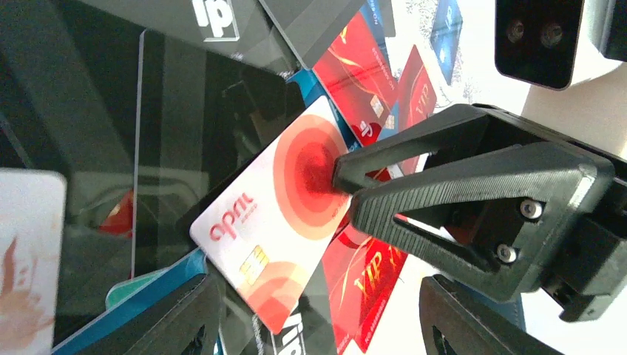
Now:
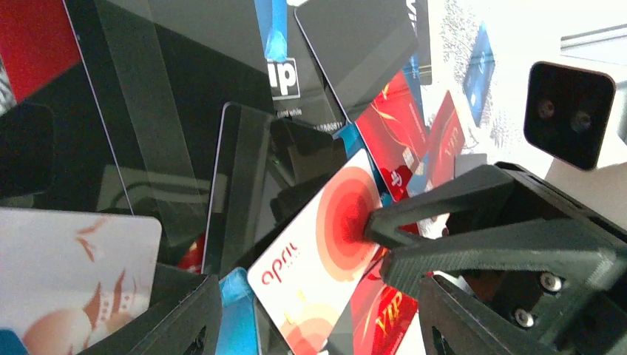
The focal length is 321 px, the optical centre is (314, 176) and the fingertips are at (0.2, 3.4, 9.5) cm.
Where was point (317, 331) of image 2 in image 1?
[285, 292]
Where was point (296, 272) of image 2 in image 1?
[253, 227]
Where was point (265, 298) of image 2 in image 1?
[216, 255]
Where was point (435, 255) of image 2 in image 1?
[406, 191]
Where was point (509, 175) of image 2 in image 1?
[483, 110]
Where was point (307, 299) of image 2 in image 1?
[268, 257]
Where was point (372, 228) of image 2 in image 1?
[340, 175]
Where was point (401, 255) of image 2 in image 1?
[368, 194]
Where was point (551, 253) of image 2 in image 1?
[530, 175]
